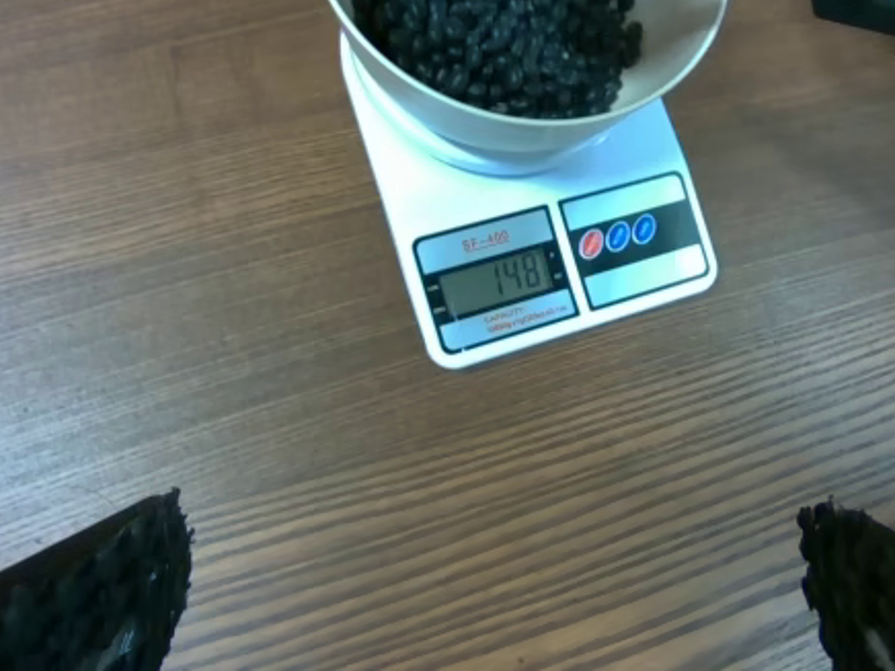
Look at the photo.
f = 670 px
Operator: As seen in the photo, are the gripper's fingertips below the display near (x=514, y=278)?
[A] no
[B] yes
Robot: [B]
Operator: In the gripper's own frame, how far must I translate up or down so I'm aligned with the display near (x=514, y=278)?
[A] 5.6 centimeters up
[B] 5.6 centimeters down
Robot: [B]
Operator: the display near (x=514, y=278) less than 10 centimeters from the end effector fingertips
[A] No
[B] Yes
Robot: [A]
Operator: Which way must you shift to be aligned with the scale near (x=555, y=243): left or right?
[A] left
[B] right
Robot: [B]
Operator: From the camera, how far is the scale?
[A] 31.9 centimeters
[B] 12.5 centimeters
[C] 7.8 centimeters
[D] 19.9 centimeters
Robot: [A]
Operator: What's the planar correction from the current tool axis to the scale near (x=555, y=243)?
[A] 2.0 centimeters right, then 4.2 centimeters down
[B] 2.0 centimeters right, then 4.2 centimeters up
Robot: [A]
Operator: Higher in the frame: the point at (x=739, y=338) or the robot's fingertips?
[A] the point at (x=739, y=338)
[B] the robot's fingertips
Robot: [A]
